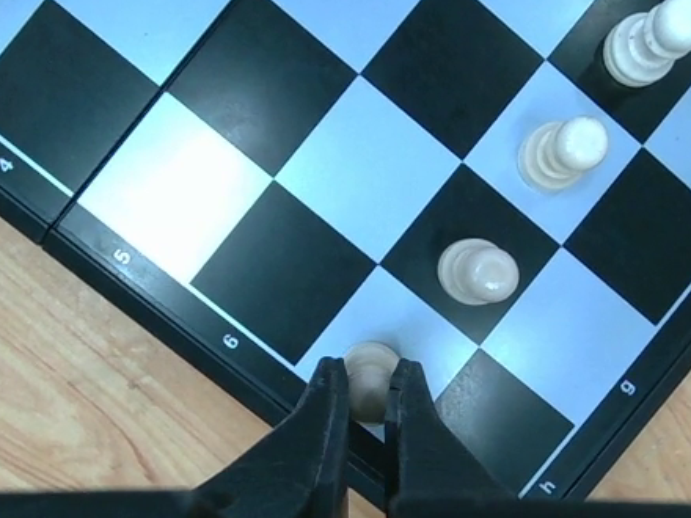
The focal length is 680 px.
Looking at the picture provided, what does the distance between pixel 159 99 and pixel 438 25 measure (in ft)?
0.220

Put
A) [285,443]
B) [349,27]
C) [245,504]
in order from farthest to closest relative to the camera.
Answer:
1. [349,27]
2. [285,443]
3. [245,504]

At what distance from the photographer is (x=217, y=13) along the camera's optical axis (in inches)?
6.31

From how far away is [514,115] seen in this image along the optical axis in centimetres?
16.0

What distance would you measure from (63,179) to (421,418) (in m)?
0.104

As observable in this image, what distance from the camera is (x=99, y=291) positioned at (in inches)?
6.42

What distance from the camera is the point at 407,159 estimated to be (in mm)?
160

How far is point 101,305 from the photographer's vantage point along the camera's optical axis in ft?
0.583

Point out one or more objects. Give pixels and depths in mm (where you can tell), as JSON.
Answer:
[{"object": "board", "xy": [175, 187], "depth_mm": 161}, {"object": "cream pawn", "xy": [372, 364]}]

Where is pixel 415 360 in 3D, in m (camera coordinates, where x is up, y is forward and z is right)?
(-0.025, 0.161, 0.017)

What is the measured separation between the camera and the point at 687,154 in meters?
0.160

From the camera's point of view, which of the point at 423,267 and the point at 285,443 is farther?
the point at 423,267

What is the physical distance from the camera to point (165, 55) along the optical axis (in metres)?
0.161

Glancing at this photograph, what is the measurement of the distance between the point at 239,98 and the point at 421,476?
0.351 ft

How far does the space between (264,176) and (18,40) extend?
6.3 cm

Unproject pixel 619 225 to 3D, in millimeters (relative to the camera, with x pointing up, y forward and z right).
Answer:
(8, 160, 67)

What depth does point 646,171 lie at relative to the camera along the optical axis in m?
0.160

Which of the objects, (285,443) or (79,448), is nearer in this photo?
(285,443)
